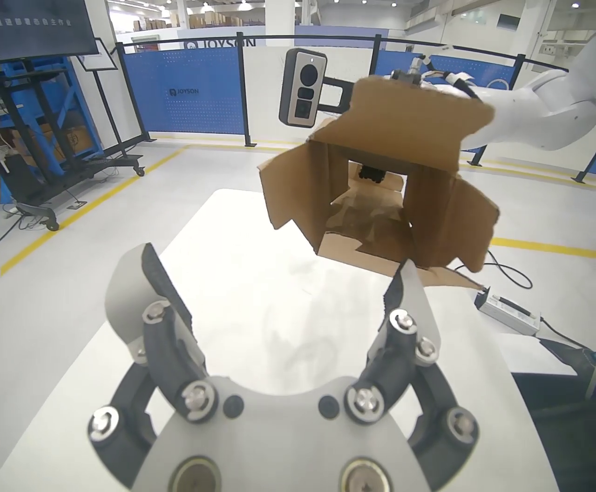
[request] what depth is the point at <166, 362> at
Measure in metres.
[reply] about 0.066 metres
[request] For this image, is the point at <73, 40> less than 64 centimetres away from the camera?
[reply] no
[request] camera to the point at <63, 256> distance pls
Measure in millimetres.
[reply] about 1298 millimetres
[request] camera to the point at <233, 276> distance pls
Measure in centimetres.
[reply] about 40.7 centimetres
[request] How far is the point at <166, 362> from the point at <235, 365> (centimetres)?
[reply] about 25.2 centimetres
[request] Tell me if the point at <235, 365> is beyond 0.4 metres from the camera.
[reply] no
